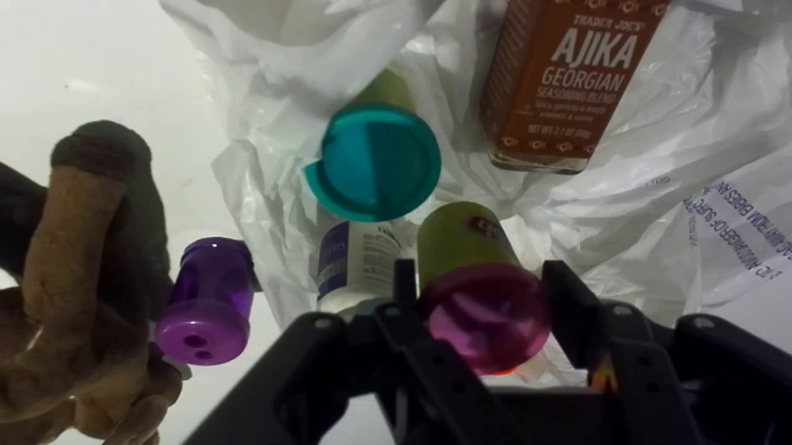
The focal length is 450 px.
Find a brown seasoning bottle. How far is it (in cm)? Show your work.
Location: (568, 86)
Edges: (493, 58), (623, 94)
Size in the image = √((623 − 493)² + (94 − 58)²) = 135 px
Physical size ≈ 5.3 cm
Depth = focal length × physical size ÷ size in the image = 450 × 5.3 ÷ 135 = 17.7 cm
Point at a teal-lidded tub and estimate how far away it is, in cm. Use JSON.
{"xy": [378, 161], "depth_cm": 16.9}
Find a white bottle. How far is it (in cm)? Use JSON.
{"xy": [359, 263], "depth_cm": 22.0}
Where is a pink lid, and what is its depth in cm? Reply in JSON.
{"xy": [489, 317], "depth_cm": 13.6}
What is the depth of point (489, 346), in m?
0.14
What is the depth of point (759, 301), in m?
0.36
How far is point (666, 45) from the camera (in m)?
0.19
